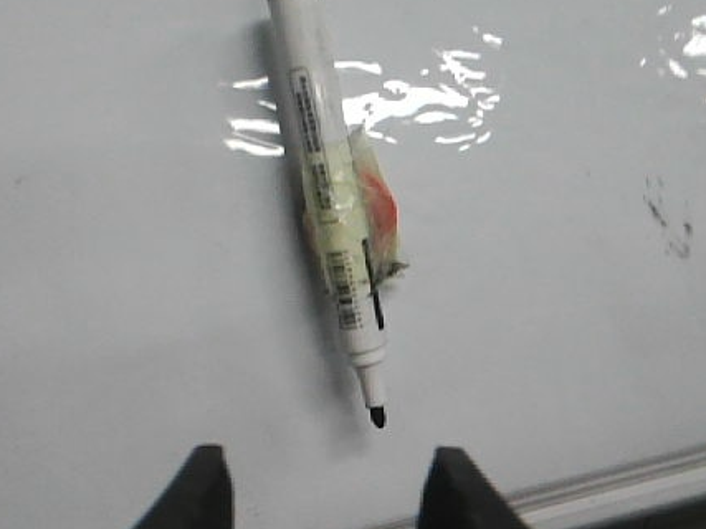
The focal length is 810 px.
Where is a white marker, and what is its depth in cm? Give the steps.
Location: (310, 90)
Endpoints: (304, 199), (361, 187)
Size in the image = √((361 - 304)² + (199 - 187)²) = 58 px
Actual size ≈ 1.7 cm
Distance from the camera = focal length × actual size / size in the image = 810 × 1.7 / 58 = 23.7 cm
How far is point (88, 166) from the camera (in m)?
0.244
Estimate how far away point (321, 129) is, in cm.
23.2
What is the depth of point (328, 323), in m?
0.265
